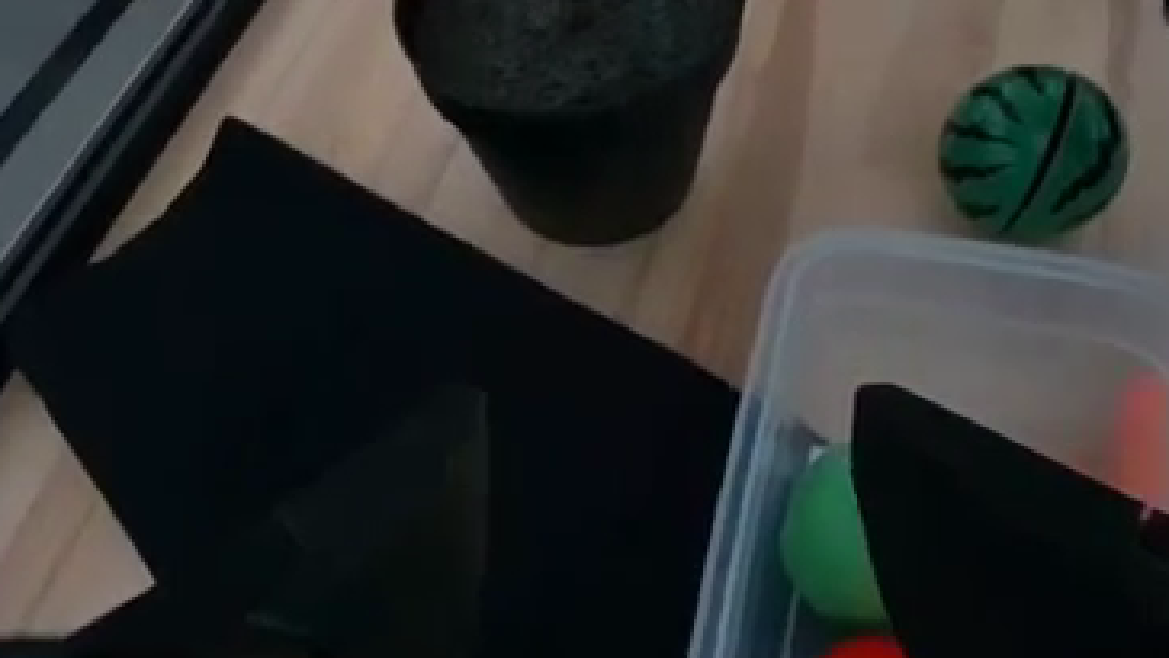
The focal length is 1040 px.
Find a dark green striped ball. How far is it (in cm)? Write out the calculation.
Location: (1032, 152)
Edge pixels: (939, 154), (1128, 154)
Apparent size = 1128 - 939 = 189 px
Physical size ~ 6.3 cm
Distance = focal length * physical size / apparent size = 1040 * 6.3 / 189 = 34.7 cm
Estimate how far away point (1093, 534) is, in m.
0.071
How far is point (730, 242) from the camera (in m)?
0.414
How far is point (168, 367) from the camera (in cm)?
39.7
